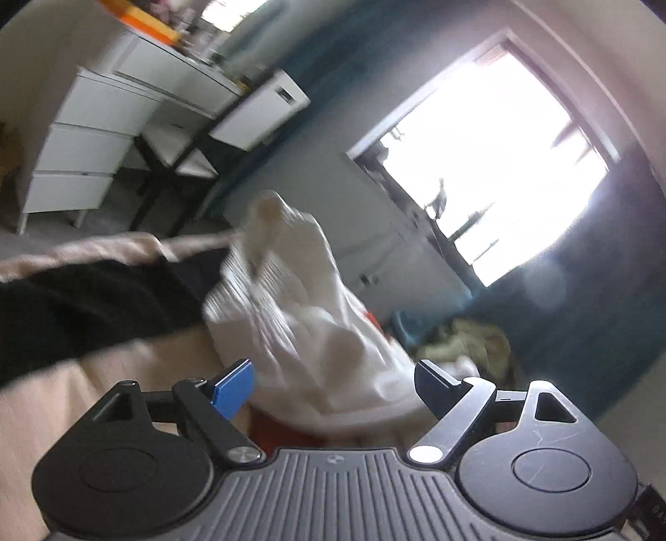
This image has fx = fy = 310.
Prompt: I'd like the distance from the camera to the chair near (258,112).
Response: 109.4 centimeters.

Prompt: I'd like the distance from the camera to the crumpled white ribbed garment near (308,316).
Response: 39.0 centimeters.

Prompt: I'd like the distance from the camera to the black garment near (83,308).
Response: 17.8 centimeters.

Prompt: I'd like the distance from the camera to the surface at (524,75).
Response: 146.4 centimeters.

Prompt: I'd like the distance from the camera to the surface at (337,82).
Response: 162.0 centimeters.

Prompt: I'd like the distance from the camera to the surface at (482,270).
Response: 177.1 centimeters.

